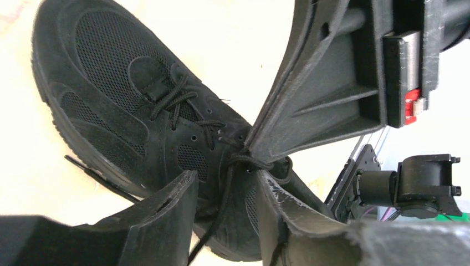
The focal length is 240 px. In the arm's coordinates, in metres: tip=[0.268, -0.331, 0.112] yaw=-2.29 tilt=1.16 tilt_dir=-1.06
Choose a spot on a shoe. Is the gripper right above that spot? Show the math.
Shoe: pixel (146, 124)
Where the gripper would land: (214, 176)
Gap right in the picture: about -0.042 m
Gap up in the picture: about 0.033 m
Picture right, in the arm's axes = (cos(yaw), sin(yaw)) = (cos(-2.29), sin(-2.29)) = (-0.659, -0.752)
Picture up, in the arm's axes = (-sin(yaw), cos(yaw)) = (0.752, -0.659)
Move = gap right * picture right + gap up * picture up = -0.042 * (-0.659, -0.752) + 0.033 * (0.752, -0.659) = (0.052, 0.010) m
Target = tip + move = (0.268, -0.331) + (0.052, 0.010) = (0.320, -0.321) m
Distance to move = sqrt(0.052^2 + 0.010^2) = 0.053 m
Lined up (within 0.02 m)? 0.053 >= 0.02, so no
